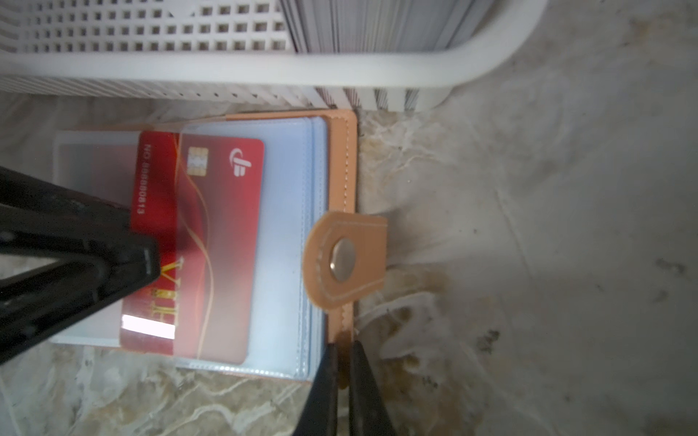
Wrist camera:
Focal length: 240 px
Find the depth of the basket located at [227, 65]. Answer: About 6.6 centimetres.
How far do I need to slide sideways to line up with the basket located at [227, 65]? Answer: 3.2 centimetres left.
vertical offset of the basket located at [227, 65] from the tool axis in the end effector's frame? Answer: 9.2 centimetres up.
